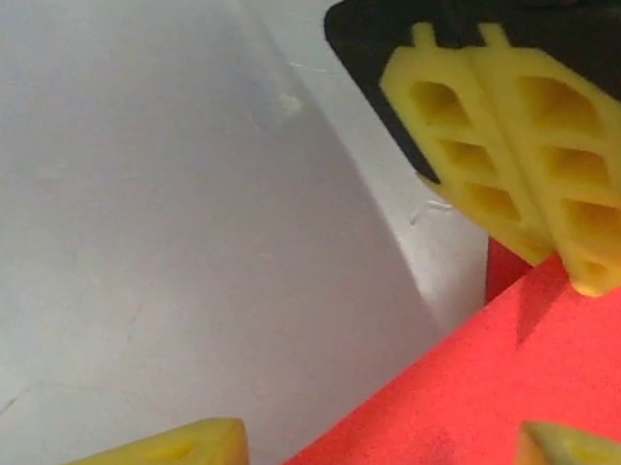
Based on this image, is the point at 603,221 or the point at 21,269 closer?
the point at 603,221

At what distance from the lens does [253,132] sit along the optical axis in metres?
0.15

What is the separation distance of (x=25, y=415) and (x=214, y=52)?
0.293 ft

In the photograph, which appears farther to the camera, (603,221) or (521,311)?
(521,311)

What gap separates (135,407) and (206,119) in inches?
2.56

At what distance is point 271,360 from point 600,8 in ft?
0.32

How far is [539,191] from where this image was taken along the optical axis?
3.68 inches

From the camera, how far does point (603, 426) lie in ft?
0.42

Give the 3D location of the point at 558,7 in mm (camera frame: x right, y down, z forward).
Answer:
(25, -23, 63)

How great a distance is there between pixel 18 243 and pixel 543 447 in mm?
102

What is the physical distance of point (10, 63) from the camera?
0.14 meters

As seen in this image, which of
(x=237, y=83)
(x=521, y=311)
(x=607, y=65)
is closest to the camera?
(x=607, y=65)

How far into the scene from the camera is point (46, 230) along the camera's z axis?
5.14 inches

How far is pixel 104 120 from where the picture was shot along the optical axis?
5.59 inches

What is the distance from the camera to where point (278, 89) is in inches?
6.23

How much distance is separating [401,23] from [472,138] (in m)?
0.02

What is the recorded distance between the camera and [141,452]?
82 millimetres

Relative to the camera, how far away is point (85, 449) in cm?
11.9

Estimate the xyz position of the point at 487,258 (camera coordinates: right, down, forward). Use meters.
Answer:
(0.045, 0.007, 0.160)

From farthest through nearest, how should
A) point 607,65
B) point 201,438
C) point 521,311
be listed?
point 521,311
point 201,438
point 607,65

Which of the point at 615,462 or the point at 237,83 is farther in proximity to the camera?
the point at 237,83

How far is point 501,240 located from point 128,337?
7.4cm

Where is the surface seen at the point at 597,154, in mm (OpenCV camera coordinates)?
(38, -10, 80)
